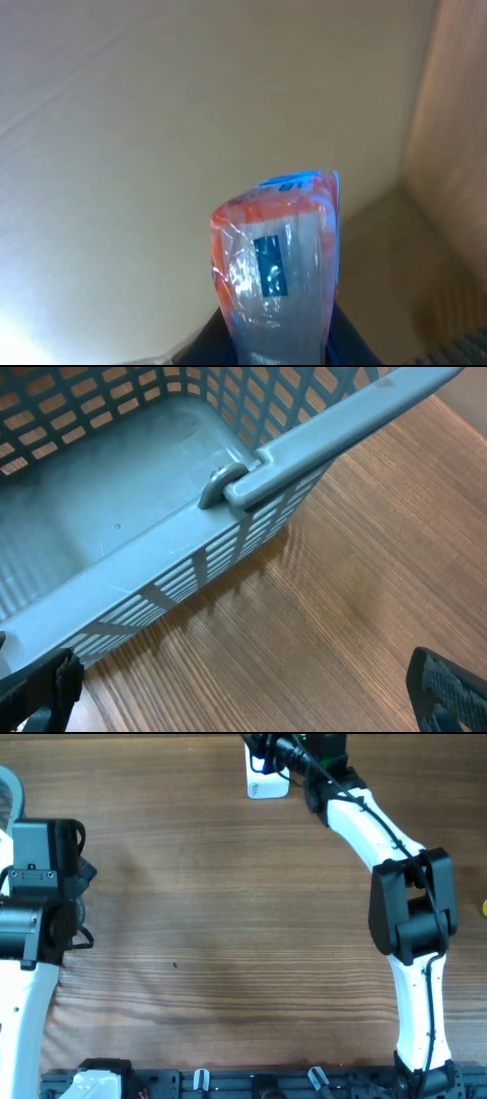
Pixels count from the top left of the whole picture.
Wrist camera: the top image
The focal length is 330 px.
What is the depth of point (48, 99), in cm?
17.9
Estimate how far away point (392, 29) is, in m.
0.293
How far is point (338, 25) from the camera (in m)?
0.254
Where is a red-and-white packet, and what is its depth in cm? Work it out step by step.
Location: (277, 265)
Endpoints: (213, 267), (338, 267)
Apparent size = 338 - 213 = 125 px
Actual size ~ 2.7 cm
Distance = focal length * actual size / apparent size = 330 * 2.7 / 125 = 7.1 cm
